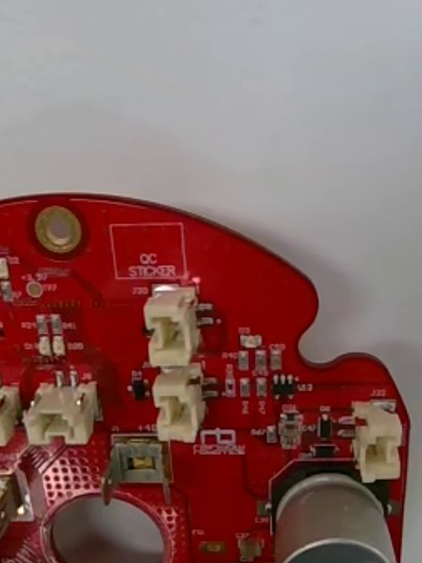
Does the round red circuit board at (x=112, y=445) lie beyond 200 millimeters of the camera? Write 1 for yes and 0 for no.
0
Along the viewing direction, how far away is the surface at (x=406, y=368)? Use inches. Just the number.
4.1
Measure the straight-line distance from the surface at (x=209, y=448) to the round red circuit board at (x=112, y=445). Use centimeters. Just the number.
1.4
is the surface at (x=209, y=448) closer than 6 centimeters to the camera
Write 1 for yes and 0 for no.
0
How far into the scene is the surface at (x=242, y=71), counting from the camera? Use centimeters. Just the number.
9.1
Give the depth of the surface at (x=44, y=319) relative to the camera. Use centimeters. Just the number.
8.8
